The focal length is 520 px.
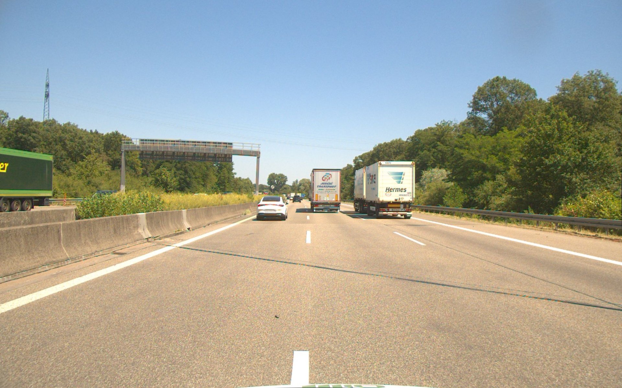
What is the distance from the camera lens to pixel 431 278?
31.9 feet

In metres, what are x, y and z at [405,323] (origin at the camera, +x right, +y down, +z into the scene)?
(1.05, 1.49, 6.18)

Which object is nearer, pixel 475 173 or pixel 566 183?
pixel 566 183

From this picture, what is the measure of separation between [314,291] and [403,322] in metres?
2.25

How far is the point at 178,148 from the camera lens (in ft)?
245

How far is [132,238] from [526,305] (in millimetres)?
11481

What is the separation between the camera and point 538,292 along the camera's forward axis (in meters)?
8.26

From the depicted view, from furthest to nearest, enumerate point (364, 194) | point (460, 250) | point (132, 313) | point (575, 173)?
point (364, 194) > point (575, 173) > point (460, 250) > point (132, 313)

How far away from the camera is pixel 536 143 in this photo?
117ft

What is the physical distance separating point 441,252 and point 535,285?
530cm

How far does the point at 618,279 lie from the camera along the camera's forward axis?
32.3 feet

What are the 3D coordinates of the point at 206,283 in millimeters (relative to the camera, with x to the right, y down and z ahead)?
(-1832, 1488, 8782)

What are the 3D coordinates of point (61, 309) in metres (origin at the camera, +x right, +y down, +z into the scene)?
(-3.36, 1.49, 6.91)

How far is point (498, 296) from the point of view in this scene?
8.03 m

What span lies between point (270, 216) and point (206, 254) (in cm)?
1747

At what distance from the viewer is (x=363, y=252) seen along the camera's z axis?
1433 cm

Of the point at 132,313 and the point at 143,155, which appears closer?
the point at 132,313

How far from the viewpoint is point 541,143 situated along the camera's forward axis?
115ft

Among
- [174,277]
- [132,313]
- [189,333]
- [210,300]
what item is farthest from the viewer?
[174,277]

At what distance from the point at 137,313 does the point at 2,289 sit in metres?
3.04

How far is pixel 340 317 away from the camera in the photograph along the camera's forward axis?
6.46m

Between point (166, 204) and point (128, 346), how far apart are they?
16.5 meters

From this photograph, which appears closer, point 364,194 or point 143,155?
point 364,194
